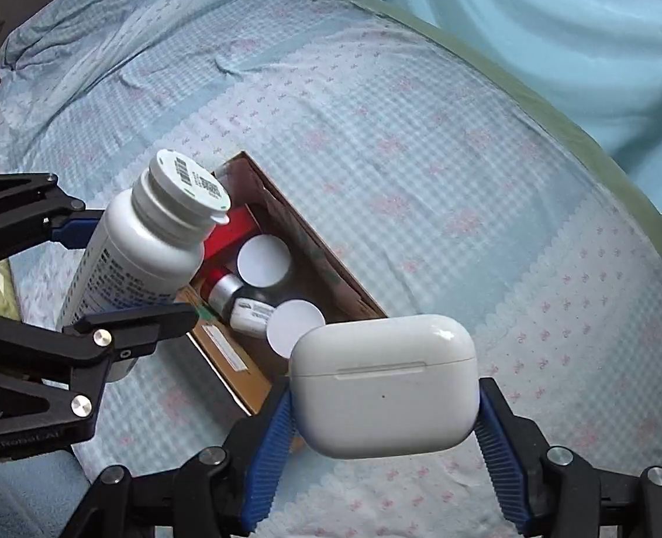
Question: Could you tell me how far apart the spot at [80, 330] and the spot at [418, 517] really are? (Unit: cm)
Answer: About 41.2 centimeters apart.

Question: does the spot at [80, 330] sit closer to the lens than the spot at [418, 517] does
Return a boolean.
Answer: true

Question: Please report the distance between the lens and the spot at [550, 253]. (Unit: cm)
Answer: It's about 44.6 centimeters away.

Question: Is the spot at [379, 243] more remote from the camera than the spot at [275, 400]? Return a boolean.
Answer: true

Question: How far into the scene is the spot at [309, 67], counting from the camera? (Unit: cm)
Answer: Roughly 60.7 centimeters.

